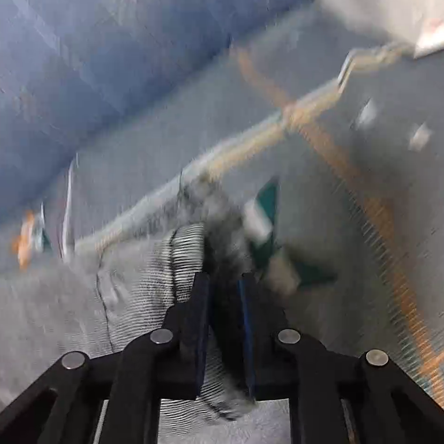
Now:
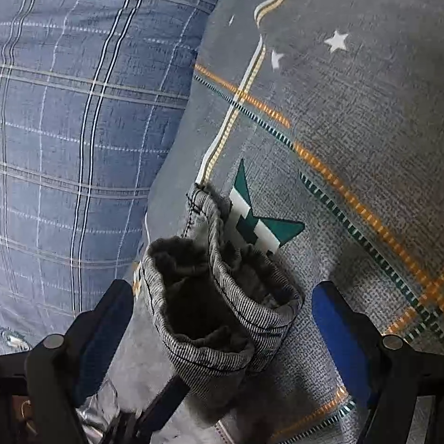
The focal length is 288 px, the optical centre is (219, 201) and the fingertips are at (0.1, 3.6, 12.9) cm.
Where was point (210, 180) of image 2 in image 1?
[216, 175]
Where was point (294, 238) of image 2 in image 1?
[321, 285]
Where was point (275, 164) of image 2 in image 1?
[322, 206]
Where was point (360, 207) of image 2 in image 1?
[407, 292]
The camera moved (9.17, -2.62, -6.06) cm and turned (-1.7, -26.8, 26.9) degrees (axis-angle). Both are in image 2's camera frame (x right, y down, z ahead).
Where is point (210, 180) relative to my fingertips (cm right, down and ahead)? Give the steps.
In image 1: (216, 175)
Lens distortion: small
With the camera's turn undone = (216, 175) rotated by (1.7, 26.8, -26.9) degrees = (340, 134)
Shift in x = 340 − 210 = 130 px
Pixels from centre = 340 − 219 = 121 px
Depth = (focal length × move right − pixels from centre × move ahead) ÷ shift = (288 × 9.17 − 121 × (-6.06)) ÷ 130 = (2640.96 − (-733.26)) ÷ 130 = 3374.22 ÷ 130 = 26.0 cm
Right of the camera = (x − centre x) × depth ÷ focal length = (210 − 219) × 26.0 ÷ 288 = -0.8 cm
Down from the camera = (y − centre y) × depth ÷ focal length = (180 − 201) × 26.0 ÷ 288 = -1.9 cm
From the fingertips = (right, down, depth) − fingertips = (-0.8, -1.9, 26.0) − (0.1, 3.6, 12.9) = (-0.9, -5.5, 13.1) cm
Between the fingers? no
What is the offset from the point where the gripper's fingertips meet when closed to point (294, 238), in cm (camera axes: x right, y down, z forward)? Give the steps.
In image 1: (321, 285)
Lens distortion: significant, but it mostly cancels in the depth
With the camera's turn undone = (321, 285) rotated by (1.7, 26.8, -26.9) degrees = (556, 191)
Shift in x = 556 − 294 = 262 px
Pixels from centre = 556 − 219 = 337 px
Depth = (focal length × move right − pixels from centre × move ahead) ÷ shift = (288 × 9.17 − 337 × (-6.06)) ÷ 262 = (2640.96 − (-2042.22)) ÷ 262 = 4683.18 ÷ 262 = 17.9 cm
Right of the camera = (x − centre x) × depth ÷ focal length = (294 − 219) × 17.9 ÷ 288 = 4.7 cm
Down from the camera = (y − centre y) × depth ÷ focal length = (238 − 201) × 17.9 ÷ 288 = 2.3 cm
From the fingertips = (right, down, depth) − fingertips = (4.7, 2.3, 17.9) − (0.1, 3.6, 12.9) = (4.6, -1.3, 5.0) cm
Between the fingers? no
